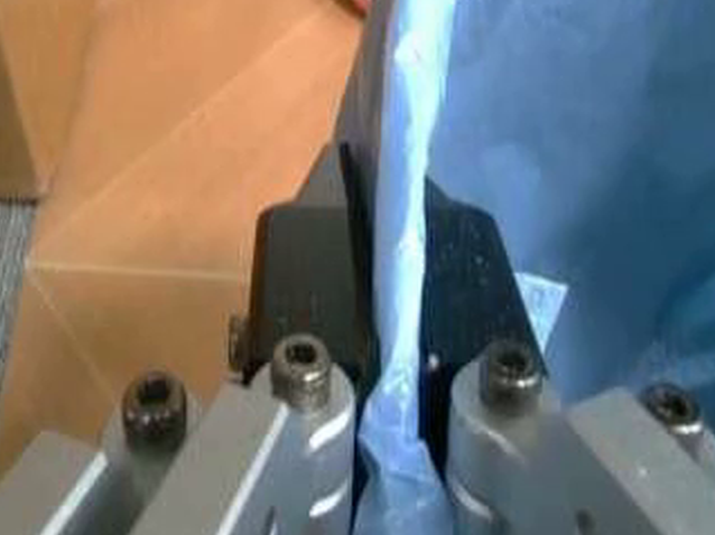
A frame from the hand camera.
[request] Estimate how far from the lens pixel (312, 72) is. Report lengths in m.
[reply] 0.676 meters.
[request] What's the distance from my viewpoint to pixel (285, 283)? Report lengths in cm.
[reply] Somewhere near 10.4 centimeters.
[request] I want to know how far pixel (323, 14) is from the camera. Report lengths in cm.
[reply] Around 70.9 centimeters.
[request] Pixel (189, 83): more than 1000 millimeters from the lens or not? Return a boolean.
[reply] false
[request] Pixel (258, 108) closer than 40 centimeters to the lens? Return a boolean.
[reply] false
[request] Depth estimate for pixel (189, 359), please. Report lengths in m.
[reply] Around 0.546 meters.
